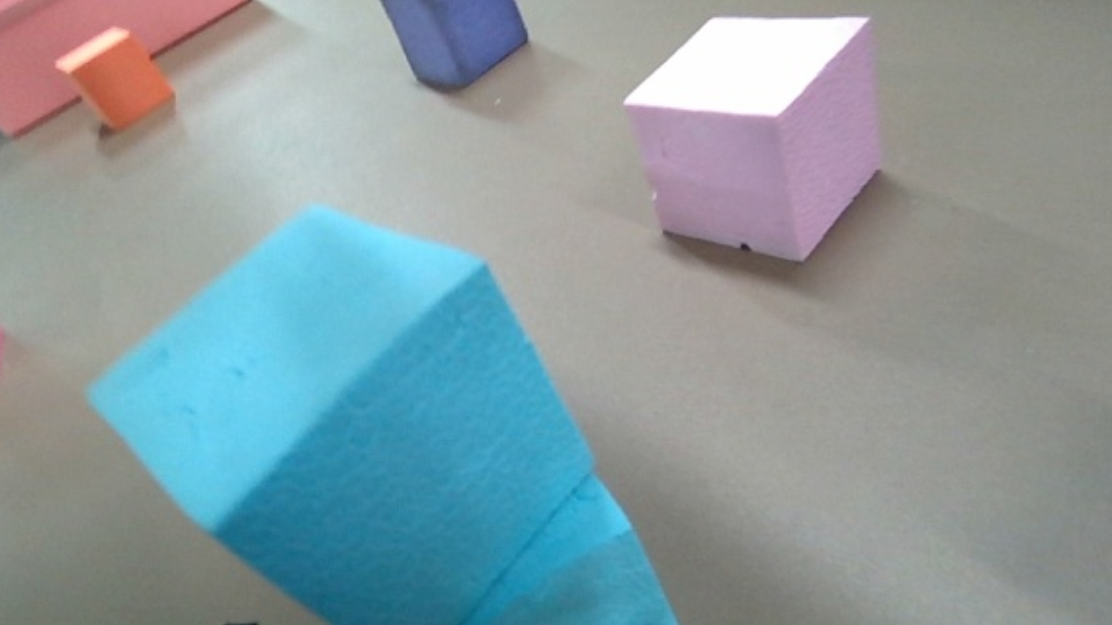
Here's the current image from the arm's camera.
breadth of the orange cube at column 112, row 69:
2.8 inches
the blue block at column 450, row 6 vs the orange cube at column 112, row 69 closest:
the blue block
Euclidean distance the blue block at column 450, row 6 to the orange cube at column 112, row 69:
15.8 inches
